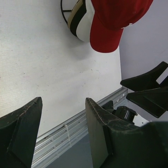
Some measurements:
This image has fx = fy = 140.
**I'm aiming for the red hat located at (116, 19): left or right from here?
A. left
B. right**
B

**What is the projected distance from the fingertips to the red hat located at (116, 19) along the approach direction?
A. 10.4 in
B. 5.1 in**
A

